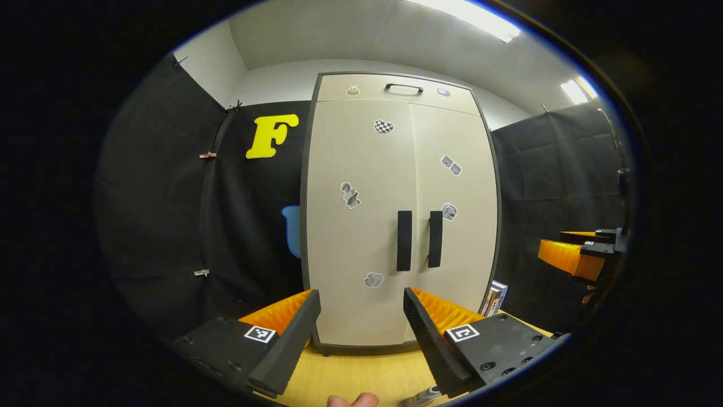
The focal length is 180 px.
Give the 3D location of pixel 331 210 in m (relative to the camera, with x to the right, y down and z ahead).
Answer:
(-0.062, 0.010, 0.381)

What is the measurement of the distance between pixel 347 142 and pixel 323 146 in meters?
0.057

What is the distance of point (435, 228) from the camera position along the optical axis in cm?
32.4

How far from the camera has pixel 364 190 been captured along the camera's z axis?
1.235ft

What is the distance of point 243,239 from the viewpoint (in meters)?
0.801

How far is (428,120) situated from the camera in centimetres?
39.9

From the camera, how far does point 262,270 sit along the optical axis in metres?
0.819

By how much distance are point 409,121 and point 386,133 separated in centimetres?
8.0

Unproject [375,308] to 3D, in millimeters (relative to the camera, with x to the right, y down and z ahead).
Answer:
(36, 281, 371)

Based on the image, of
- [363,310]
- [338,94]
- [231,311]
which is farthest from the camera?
[231,311]

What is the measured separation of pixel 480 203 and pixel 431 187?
146 millimetres

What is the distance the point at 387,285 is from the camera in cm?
37.4

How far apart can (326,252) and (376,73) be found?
622 millimetres

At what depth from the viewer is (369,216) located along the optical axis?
1.227ft

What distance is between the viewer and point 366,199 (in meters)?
0.375

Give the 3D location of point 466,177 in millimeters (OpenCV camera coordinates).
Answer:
(258, -80, 382)

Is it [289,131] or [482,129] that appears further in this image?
[289,131]

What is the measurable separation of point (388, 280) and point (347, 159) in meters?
0.320

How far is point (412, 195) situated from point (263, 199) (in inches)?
30.49

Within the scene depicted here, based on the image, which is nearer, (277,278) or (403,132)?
(403,132)

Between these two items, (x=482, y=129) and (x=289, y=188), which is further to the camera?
(x=289, y=188)

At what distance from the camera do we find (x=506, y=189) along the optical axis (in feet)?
2.952

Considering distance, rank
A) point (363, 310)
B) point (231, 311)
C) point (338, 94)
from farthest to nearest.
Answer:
point (231, 311)
point (338, 94)
point (363, 310)
